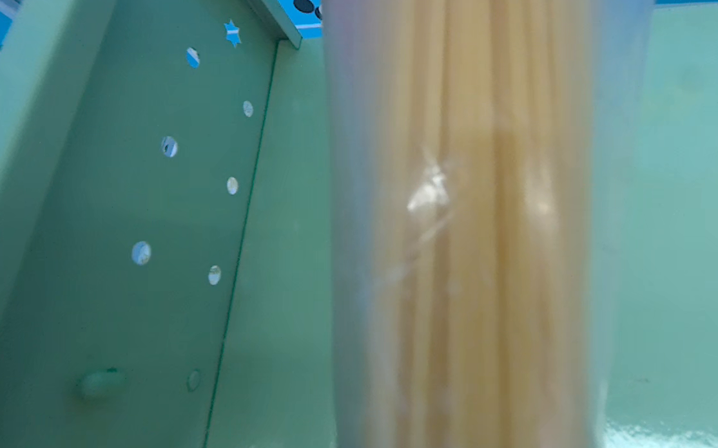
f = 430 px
- How far is pixel (94, 69) from pixel (35, 186)? Use centimetres. A rough figure will do.
= 4
- Can you tell me whether pixel (190, 254) or pixel (28, 290) is closer to the camera?
= pixel (28, 290)
- How far does the camera sit from pixel (55, 15)? Use centimetres. A rough figure will do.
= 11
- What's the camera-distance offset of pixel (94, 69) beyond pixel (35, 186)? Use centimetres. A rough figure will do.
= 2
- Tell me how far it is between pixel (714, 256) and pixel (190, 254). Use centimetres. A rough figure will do.
= 17
- Pixel (46, 384) is how far from the camera? Use centimetres. A rough figure will do.
= 11
- Roughly how far is pixel (46, 384) from pixel (28, 290) in the actual scene? Use centimetres. A rough figure will do.
= 2
- Checking: how far is pixel (714, 256) from my camera right now? Use centimetres. A rough figure will do.
= 12
